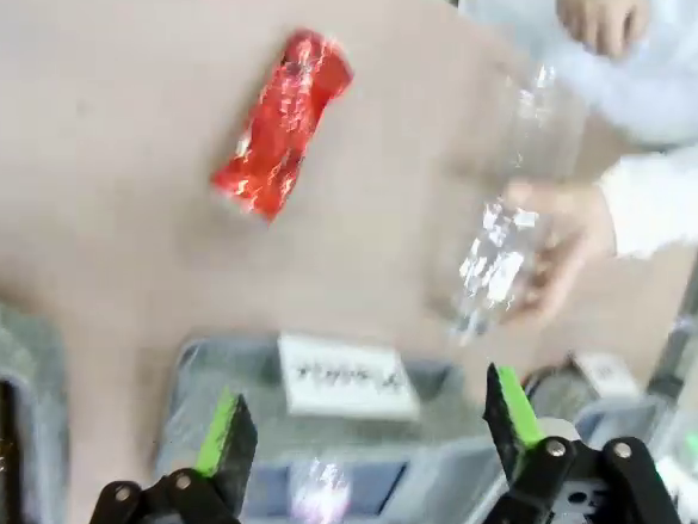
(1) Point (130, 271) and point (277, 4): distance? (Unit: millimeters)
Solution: Close to 221 millimeters.
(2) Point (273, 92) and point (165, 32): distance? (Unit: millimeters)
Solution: Close to 92 millimeters.
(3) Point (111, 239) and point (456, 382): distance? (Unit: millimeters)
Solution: Close to 336 millimeters.
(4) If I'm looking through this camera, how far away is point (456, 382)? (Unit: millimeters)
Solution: It's about 411 millimeters away.
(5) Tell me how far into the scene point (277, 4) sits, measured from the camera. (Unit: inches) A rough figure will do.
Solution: Depth: 11 inches.
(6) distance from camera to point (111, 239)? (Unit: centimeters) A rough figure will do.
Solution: Approximately 27 centimeters.
